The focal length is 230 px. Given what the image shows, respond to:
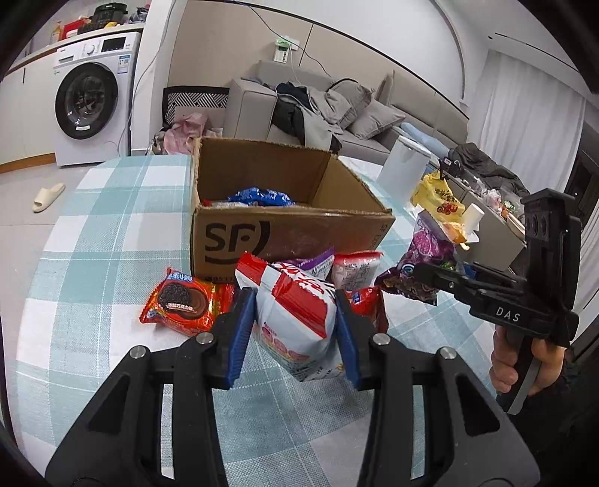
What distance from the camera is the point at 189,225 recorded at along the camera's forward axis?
13.81 inches

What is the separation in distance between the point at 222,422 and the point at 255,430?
32 mm

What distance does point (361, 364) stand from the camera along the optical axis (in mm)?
66

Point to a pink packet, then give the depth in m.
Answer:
[356, 270], 0.284 m

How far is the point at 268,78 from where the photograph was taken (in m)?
1.65

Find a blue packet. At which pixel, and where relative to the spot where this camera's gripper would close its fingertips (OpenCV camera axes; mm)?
(261,197), offset (-46, -91, 208)

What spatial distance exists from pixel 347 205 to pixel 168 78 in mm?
2107

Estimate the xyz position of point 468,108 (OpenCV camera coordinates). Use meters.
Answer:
(3.023, -2.199, 2.655)

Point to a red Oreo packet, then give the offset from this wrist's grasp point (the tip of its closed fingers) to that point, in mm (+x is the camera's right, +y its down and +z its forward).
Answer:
(184, 299), offset (-116, 34, 89)

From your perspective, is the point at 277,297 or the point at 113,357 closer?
the point at 277,297

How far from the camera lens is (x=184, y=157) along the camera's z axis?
52.4cm

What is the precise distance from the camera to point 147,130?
1159mm

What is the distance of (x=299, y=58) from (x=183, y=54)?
1.07 meters

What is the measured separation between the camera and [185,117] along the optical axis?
1.63m

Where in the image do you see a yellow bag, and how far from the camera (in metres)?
[438,195], 1.033 metres

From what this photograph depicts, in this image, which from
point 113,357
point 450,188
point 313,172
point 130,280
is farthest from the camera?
point 450,188

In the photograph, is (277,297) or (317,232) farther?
(317,232)

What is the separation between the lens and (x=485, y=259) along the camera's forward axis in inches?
41.30

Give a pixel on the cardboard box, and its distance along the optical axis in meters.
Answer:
(292, 228), 0.240 meters

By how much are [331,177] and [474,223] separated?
43.55 inches

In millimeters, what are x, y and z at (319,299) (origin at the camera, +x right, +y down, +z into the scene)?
(12, 30, 103)

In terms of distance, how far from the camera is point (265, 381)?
0.20 metres
